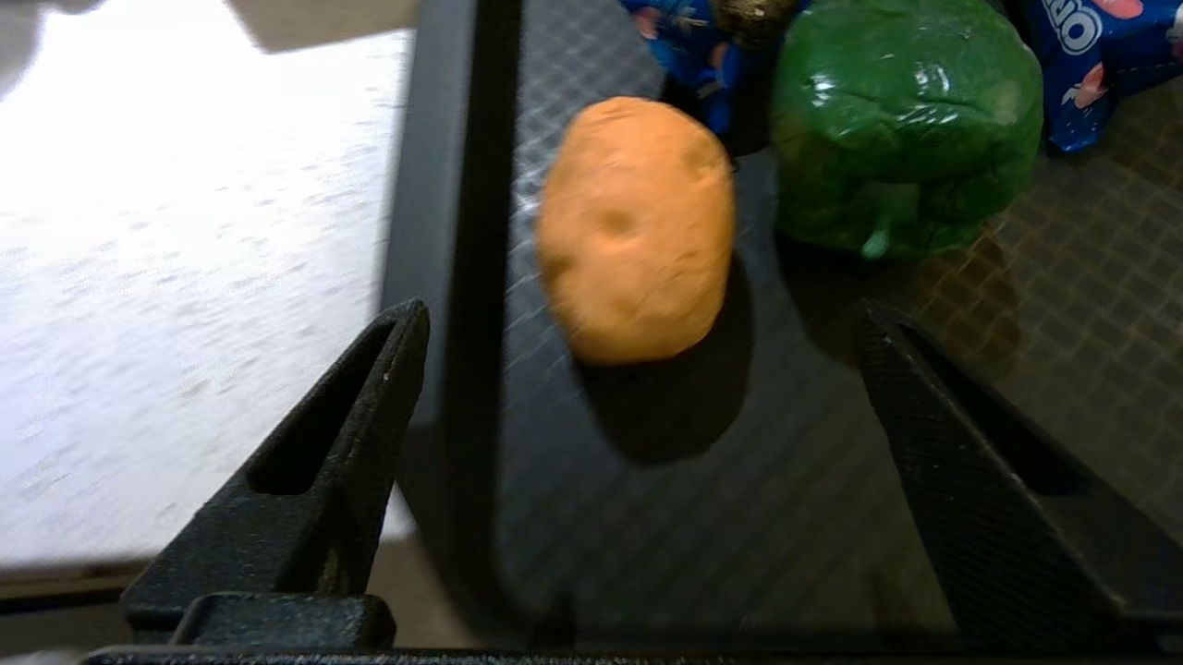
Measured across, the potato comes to 5.9 centimeters.
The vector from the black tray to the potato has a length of 9.2 centimeters.
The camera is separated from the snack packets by 19.9 centimeters.
